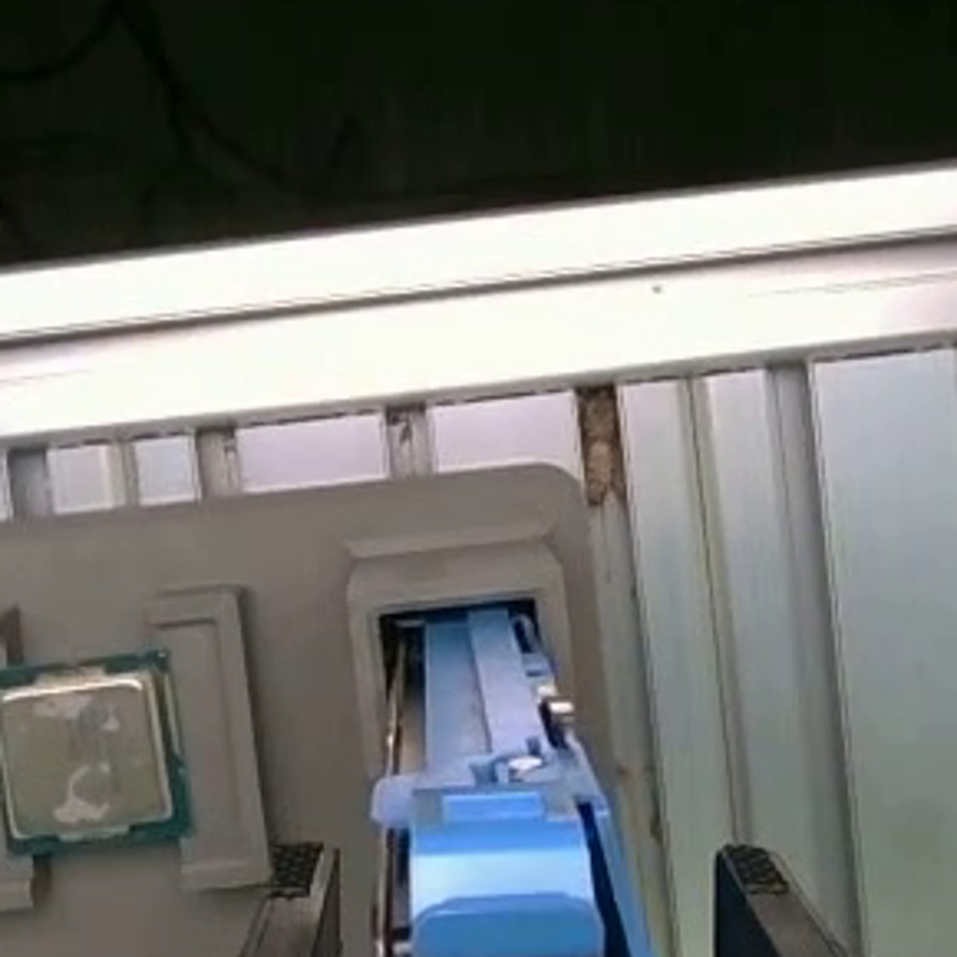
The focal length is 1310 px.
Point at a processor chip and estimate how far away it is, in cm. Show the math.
Pixel: (84, 744)
Edge pixels: (74, 666), (97, 843)
Span in pixels = √((97 - 74)² + (843 - 666)²) = 178 px
Actual span ≈ 3.5 cm
Distance = focal length · actual span / span in pixels = 1310 · 3.5 / 178 = 25.8 cm
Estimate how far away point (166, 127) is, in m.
1.10
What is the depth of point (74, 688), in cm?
25.3
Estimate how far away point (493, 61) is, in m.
1.09
